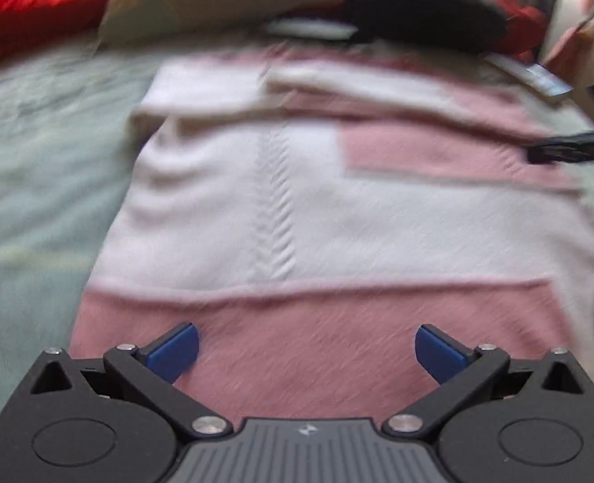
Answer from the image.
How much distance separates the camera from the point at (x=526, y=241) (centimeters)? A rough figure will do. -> 21 cm
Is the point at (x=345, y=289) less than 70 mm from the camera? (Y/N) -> N
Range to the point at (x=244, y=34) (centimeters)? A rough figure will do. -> 51 cm
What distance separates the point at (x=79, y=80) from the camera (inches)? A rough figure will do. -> 14 in
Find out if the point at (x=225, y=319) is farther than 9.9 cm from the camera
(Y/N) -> Y
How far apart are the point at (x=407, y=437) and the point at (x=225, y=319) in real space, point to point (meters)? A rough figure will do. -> 0.11 m
